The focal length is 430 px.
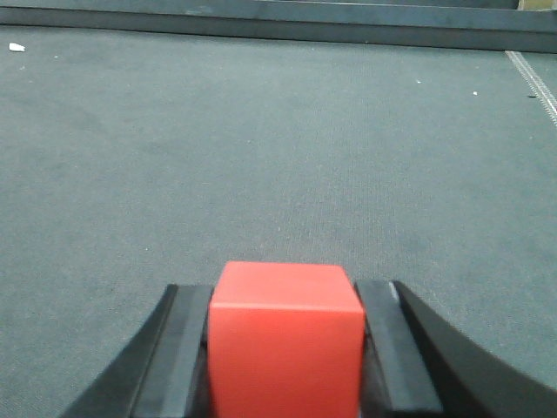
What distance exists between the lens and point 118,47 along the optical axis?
89.6 cm

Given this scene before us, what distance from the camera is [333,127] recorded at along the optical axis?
645 mm

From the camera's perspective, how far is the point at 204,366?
9.1 cm

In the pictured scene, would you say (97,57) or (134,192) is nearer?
(134,192)

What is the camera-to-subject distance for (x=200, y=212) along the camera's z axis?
49.3cm

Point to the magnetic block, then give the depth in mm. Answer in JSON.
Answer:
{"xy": [285, 349], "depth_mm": 96}

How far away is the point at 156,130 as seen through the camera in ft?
2.097

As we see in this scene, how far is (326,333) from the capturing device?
94 millimetres

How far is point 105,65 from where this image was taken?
0.825 metres

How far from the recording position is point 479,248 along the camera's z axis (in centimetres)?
44.9

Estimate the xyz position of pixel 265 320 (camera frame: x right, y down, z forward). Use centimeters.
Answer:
(-0.3, 2.8, 9.4)

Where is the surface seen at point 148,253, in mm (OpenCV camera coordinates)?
(-133, 61, 442)

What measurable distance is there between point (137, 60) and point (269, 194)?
49.3cm

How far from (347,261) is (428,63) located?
0.553 meters

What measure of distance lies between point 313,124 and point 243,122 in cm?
10.8

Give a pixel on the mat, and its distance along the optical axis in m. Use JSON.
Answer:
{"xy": [261, 131], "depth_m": 0.637}

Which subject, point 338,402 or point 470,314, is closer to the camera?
point 338,402

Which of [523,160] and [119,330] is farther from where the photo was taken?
[523,160]

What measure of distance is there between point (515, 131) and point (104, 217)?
57.6 centimetres
